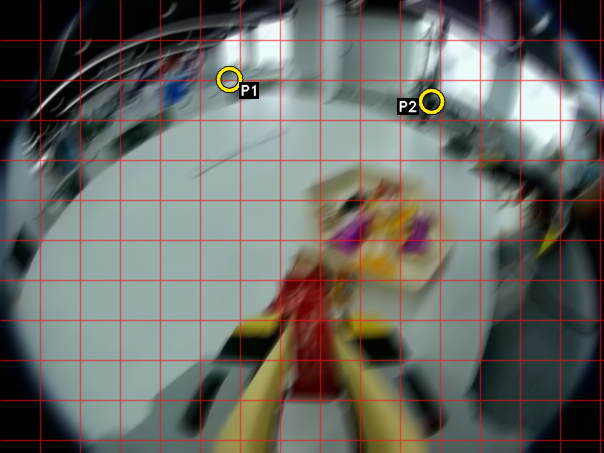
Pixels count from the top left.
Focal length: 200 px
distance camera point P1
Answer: About 2744 millimeters.
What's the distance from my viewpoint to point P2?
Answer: About 661 millimeters.
